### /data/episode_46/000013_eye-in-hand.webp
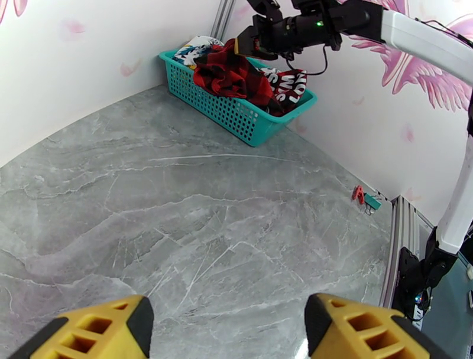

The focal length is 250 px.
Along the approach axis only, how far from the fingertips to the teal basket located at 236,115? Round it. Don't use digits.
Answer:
Forty-five centimetres
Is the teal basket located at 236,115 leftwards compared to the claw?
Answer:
No
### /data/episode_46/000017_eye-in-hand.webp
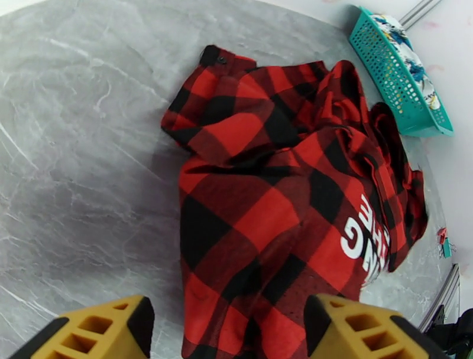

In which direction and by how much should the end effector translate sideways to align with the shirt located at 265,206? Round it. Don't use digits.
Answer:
Right by two centimetres
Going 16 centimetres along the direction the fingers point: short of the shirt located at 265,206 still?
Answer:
No
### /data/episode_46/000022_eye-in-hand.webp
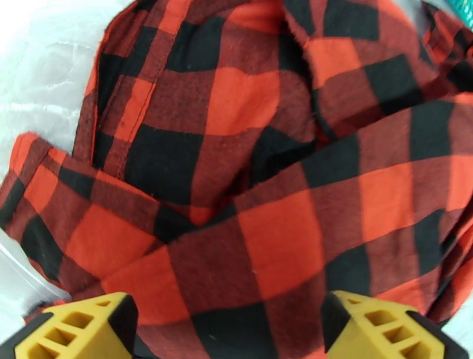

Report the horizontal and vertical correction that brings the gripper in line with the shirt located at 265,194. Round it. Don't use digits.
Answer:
Right by two centimetres, then up by two centimetres
